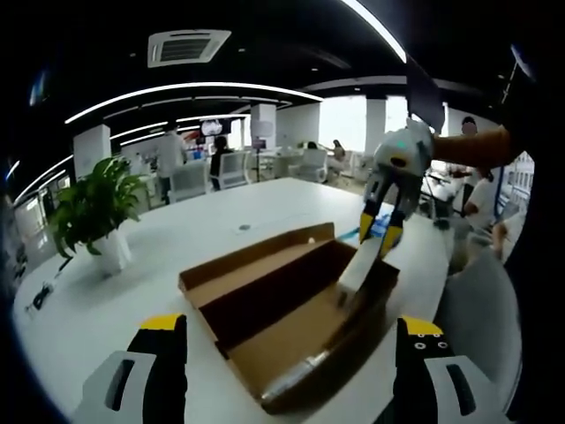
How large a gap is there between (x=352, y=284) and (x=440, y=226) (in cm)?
75.1

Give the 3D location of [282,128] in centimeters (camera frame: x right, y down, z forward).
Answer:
(-32.1, -356.9, 567.6)

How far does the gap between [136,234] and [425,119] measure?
1.54 metres

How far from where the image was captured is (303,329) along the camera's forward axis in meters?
0.29

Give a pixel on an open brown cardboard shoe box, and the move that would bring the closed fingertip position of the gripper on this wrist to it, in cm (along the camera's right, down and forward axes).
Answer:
(291, 308), offset (0.2, 9.0, 20.4)

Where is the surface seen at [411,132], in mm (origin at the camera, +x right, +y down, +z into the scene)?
(164, -139, 190)

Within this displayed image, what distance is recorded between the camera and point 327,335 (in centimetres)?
27.4

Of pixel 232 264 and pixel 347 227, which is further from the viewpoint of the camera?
pixel 347 227

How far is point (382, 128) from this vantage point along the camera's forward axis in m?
3.59

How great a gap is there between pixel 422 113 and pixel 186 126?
678.1 cm

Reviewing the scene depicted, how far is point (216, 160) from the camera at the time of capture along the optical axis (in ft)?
7.80

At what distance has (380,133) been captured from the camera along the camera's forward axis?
12.109ft

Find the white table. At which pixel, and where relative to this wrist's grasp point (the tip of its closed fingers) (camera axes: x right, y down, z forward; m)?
(177, 238), offset (-0.399, -0.034, 0.440)

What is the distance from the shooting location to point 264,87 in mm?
3277

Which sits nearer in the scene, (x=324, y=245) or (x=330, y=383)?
(x=330, y=383)

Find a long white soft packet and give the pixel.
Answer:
(359, 265)

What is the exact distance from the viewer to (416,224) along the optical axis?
66.9 cm

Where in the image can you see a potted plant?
(93,212)

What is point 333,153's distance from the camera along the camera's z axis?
4.15 meters

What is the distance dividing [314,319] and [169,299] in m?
0.31

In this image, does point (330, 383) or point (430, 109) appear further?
point (430, 109)
